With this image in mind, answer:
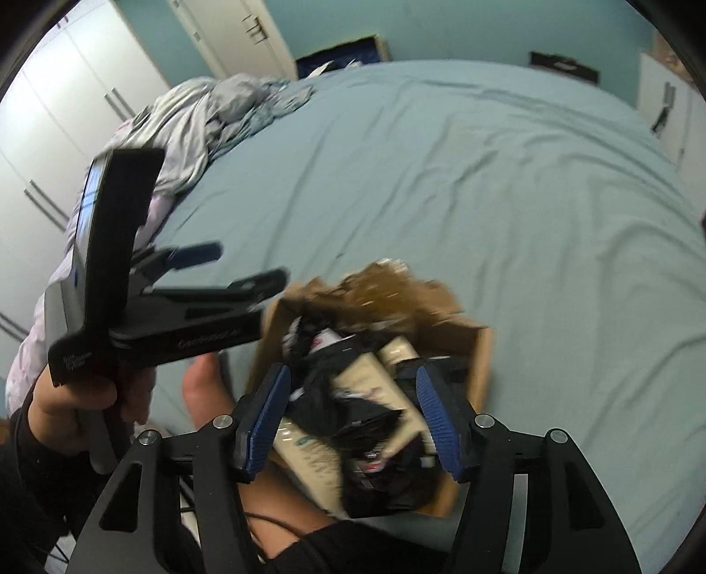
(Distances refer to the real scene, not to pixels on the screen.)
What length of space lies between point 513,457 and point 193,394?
0.298 m

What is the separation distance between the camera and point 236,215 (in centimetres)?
43.8

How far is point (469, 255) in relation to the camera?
0.878ft

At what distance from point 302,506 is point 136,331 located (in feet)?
0.684

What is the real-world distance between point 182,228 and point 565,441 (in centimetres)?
65.3

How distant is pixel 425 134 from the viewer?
1.277 ft

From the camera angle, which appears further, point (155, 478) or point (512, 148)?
point (512, 148)

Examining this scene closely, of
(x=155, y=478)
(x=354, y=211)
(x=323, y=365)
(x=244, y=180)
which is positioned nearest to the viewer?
(x=155, y=478)

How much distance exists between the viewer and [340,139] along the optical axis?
0.455 meters

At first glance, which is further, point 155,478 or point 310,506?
point 310,506

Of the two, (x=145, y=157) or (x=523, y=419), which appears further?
(x=523, y=419)

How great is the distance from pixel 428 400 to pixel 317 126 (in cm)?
60.9

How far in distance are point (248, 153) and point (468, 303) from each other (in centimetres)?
60.5

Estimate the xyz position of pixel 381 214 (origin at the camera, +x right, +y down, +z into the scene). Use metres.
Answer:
(0.036, -0.107, 0.331)

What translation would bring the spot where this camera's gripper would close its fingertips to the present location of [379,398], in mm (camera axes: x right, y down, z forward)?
(15, 22, 23)

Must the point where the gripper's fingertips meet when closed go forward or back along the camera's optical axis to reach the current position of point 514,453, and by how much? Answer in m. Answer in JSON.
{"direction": "back", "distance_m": 0.071}

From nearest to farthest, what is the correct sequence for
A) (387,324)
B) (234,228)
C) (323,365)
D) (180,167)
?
(323,365)
(387,324)
(234,228)
(180,167)

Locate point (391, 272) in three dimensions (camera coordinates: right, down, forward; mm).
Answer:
(25, -17, 174)

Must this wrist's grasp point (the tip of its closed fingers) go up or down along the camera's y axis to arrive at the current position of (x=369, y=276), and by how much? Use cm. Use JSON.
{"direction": "up", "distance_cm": 5.2}

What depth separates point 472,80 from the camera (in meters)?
0.462

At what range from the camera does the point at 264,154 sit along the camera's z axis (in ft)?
1.735

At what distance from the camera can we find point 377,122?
45.0 centimetres

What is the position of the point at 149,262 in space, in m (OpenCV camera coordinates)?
(-0.147, -0.027, 0.156)

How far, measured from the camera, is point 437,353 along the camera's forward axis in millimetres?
205

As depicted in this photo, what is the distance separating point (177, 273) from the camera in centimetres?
42.4

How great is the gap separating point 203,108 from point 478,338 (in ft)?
3.008

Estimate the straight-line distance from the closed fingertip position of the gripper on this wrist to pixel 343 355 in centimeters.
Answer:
4.5
